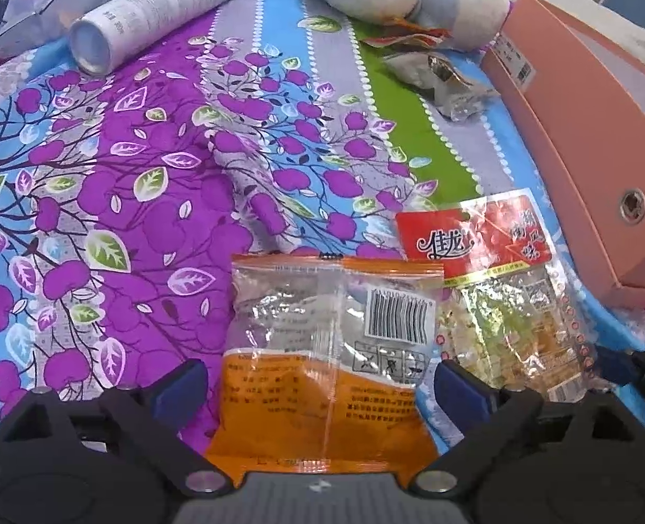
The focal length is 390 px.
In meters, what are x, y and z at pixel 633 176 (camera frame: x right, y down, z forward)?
(0.209, -0.059, 0.199)

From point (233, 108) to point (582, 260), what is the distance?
0.908 ft

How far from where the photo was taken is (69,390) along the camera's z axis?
0.141 m

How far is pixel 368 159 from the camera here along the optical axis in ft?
0.855

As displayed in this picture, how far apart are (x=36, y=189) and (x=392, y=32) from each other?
1.175 feet

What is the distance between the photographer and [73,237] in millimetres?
179

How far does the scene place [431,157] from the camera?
0.888 ft

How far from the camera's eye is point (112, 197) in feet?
0.621

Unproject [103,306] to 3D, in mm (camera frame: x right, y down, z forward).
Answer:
(-106, 21, 168)

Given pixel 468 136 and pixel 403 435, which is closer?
pixel 403 435

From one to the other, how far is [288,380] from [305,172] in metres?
0.145

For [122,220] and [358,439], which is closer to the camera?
[358,439]

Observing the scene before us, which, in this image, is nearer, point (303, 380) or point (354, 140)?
point (303, 380)

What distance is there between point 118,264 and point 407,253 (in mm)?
152

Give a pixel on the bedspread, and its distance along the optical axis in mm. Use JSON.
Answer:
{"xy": [112, 180], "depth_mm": 192}

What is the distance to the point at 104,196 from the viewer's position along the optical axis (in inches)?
7.42

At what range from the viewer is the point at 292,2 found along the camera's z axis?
372 millimetres

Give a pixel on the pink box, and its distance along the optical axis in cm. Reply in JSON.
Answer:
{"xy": [626, 153], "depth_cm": 20.4}

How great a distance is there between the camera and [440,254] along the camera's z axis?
21.7 centimetres

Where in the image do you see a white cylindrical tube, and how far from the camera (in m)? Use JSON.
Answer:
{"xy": [155, 13], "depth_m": 0.260}

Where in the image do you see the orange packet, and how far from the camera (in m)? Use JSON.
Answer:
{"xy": [323, 353], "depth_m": 0.130}

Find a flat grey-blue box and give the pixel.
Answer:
(24, 7)
